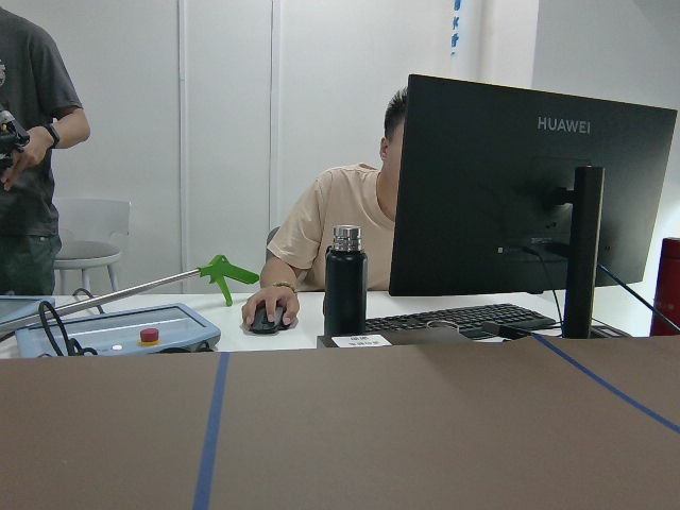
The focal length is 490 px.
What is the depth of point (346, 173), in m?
1.28
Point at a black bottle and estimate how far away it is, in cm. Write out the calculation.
Pixel: (345, 257)
Edges: (325, 279), (365, 281)
Apparent size = √((365 - 325)² + (281 - 279)²) = 40 px
True size ≈ 6.5 cm
Depth = focal length · true size / apparent size = 490 · 6.5 / 40 = 79.6 cm
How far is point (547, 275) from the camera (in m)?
0.81
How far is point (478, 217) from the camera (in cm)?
74.3
